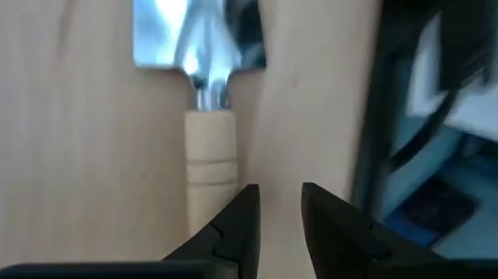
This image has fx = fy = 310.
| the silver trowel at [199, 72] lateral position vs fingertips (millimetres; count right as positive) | -27 |
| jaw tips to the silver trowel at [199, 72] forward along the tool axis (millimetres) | 11 |
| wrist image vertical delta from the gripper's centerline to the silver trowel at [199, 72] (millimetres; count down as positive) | -42 |
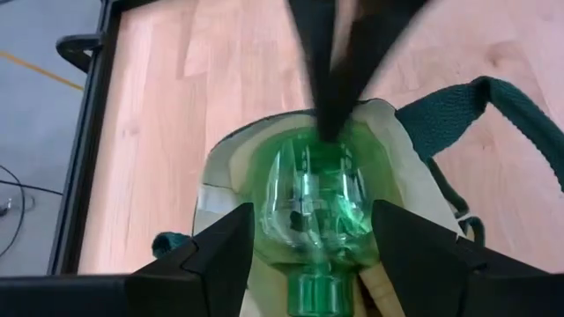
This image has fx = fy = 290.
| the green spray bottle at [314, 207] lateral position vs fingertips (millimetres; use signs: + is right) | +2 |
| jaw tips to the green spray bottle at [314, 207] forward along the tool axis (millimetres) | 9 |
